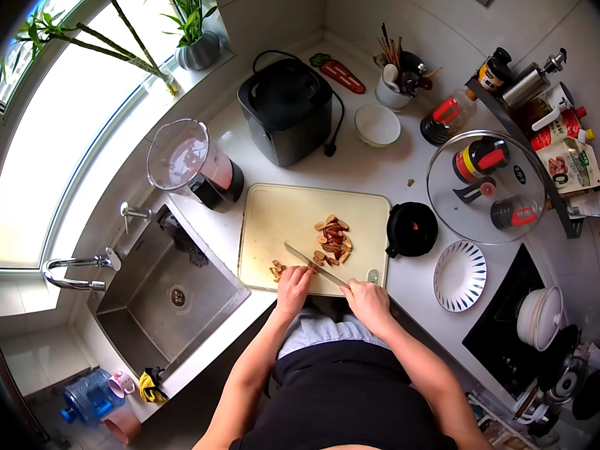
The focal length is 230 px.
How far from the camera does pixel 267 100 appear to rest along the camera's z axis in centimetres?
42.8

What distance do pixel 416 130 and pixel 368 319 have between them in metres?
0.564

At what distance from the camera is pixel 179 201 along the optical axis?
625 millimetres

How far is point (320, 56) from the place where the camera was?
645mm

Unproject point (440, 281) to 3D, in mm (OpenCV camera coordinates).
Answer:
(398, 163, 558)

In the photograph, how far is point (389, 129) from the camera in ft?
1.834

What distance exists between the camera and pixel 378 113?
55.8 centimetres

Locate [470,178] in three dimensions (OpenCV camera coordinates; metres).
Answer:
(0.513, -0.141, 0.550)

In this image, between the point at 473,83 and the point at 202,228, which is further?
the point at 202,228

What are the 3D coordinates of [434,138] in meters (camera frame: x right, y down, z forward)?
(0.407, -0.265, 0.581)

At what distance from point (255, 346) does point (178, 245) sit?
53.1 cm

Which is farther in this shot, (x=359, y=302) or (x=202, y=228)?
(x=202, y=228)

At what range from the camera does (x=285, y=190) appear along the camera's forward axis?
1.981 feet

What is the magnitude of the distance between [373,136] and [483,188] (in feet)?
1.090

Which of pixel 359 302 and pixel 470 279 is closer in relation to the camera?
pixel 359 302

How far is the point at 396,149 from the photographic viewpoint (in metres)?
0.608

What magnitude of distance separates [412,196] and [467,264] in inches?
10.89

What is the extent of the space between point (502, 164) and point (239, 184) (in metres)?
0.725

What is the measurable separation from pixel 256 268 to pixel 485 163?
0.685 meters

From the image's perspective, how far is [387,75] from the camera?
495 millimetres

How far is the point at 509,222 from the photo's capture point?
0.496 metres
